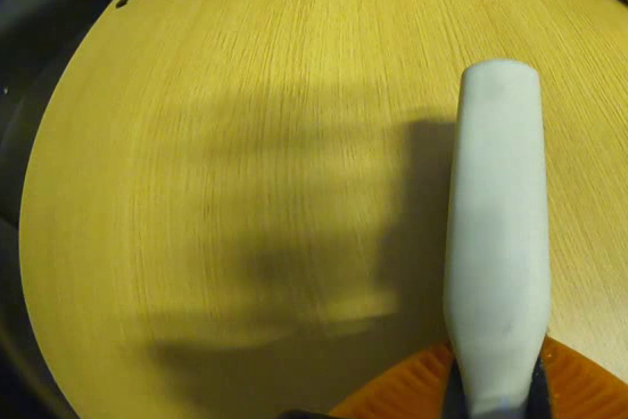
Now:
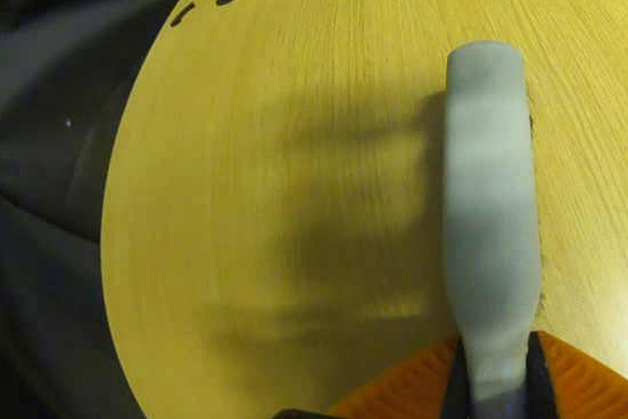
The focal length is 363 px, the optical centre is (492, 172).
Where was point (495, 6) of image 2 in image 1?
[434, 40]
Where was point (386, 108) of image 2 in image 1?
[317, 128]
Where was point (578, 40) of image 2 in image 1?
hidden
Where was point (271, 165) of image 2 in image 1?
[196, 171]
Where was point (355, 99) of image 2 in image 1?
[288, 114]
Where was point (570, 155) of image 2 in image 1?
hidden
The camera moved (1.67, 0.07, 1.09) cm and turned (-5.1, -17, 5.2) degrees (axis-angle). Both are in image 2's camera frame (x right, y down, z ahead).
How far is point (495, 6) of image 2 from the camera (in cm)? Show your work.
Same point in image 1: (434, 40)
Lens distortion: too large to triangulate
Estimated depth ≈ 22.3 cm
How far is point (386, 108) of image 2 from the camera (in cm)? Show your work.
Same point in image 1: (317, 128)
Lens distortion: too large to triangulate
Estimated depth ≈ 19.9 cm
